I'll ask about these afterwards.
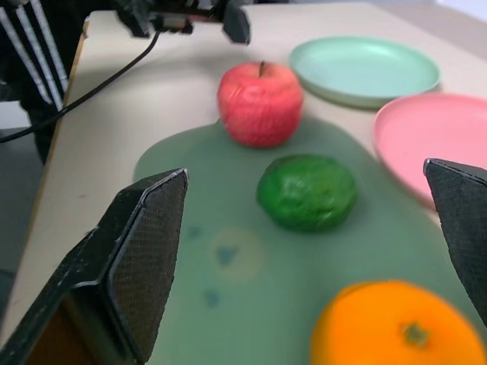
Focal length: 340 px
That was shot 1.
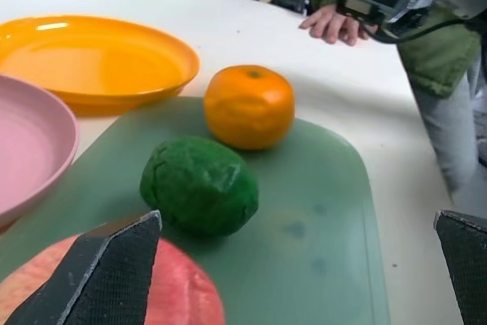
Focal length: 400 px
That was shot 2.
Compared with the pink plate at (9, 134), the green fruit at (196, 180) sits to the right in the photo.
